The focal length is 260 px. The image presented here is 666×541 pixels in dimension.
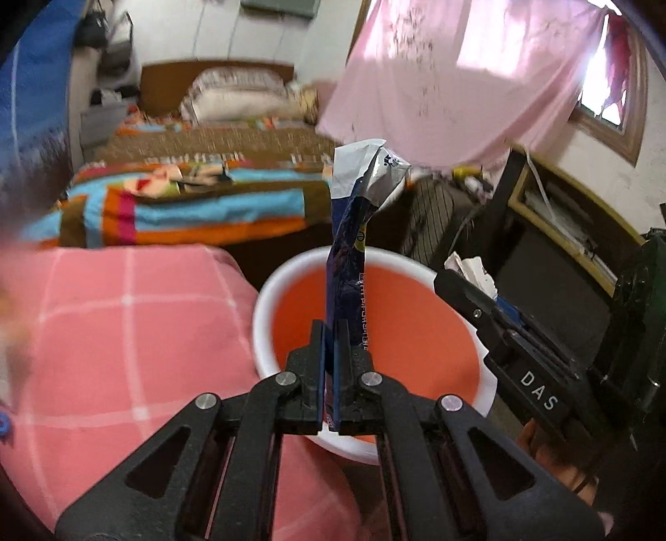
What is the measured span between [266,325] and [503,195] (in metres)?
0.602

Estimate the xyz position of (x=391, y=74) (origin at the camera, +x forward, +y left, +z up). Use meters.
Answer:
(1.084, -0.343, 1.045)

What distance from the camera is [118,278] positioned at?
0.184 metres

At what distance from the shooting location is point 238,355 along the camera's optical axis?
0.194 metres

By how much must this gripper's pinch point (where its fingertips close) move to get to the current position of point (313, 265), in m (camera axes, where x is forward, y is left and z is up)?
(0.185, 0.018, 0.035)

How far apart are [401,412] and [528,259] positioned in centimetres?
90.0

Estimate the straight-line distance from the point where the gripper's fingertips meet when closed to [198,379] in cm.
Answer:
10.5

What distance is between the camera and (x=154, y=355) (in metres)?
0.148

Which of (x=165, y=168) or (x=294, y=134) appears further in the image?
(x=294, y=134)

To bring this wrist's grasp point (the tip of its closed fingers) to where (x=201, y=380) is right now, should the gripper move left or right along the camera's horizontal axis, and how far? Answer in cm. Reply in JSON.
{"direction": "left", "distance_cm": 9.0}

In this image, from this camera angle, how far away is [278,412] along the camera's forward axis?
65 mm

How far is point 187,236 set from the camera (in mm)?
478

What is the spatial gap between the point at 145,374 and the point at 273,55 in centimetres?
263.0

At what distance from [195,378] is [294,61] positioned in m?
2.682

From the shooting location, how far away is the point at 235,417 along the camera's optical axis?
0.208ft

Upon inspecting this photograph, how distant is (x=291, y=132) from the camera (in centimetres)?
136.7

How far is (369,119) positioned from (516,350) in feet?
4.865

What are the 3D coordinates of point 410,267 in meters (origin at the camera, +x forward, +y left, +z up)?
(0.352, -0.117, -0.003)

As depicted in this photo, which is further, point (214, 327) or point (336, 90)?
point (336, 90)

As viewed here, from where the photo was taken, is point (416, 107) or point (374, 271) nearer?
point (374, 271)

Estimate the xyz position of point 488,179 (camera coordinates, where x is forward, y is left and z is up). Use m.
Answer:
(0.741, -0.565, 0.306)

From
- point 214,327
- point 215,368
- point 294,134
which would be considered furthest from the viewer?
point 294,134

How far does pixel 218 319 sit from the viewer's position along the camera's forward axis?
214 millimetres

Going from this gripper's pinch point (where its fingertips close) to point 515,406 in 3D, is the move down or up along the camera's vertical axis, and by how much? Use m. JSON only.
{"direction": "down", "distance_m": 0.020}

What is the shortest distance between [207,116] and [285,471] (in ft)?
6.102

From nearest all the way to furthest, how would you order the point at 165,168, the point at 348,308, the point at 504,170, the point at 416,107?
the point at 348,308
the point at 504,170
the point at 165,168
the point at 416,107

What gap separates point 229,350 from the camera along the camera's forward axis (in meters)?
0.193
